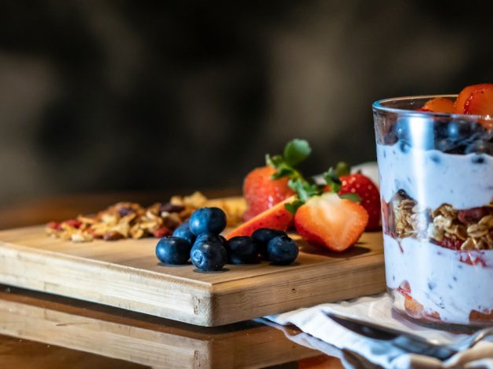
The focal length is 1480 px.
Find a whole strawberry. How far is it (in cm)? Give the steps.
Position in the image: (364, 196)
Edge pixels: (349, 175), (379, 226)
Apparent span = √((379 − 349)² + (226 − 175)²) = 59 px
Actual span ≈ 2.7 cm
Distance = focal length × actual span ÷ apparent span = 1480 × 2.7 ÷ 59 = 67.7 cm
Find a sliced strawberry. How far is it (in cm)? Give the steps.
Position in the image: (331, 222)
Edge pixels: (293, 219), (365, 224)
Apparent span = √((365 − 293)² + (224 − 219)²) = 72 px
Actual span ≈ 3.0 cm
Distance = focal length × actual span ÷ apparent span = 1480 × 3.0 ÷ 72 = 61.7 cm
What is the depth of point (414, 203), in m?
0.526
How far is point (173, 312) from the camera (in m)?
0.556
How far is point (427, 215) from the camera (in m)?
0.521
